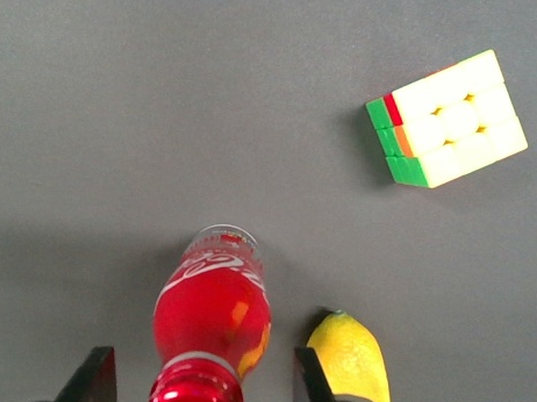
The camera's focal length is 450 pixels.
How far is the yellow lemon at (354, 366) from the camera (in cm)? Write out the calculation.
True span ~ 5.7 cm
Opposite edges: (327, 316), (373, 401)
Apparent span = sqrt((373 - 327)**2 + (401 - 316)**2) = 97 px
Depth = focal length * true span / apparent span = 450 * 5.7 / 97 = 26.4 cm
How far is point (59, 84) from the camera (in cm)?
29.2
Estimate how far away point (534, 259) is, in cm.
30.1
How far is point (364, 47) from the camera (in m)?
0.285
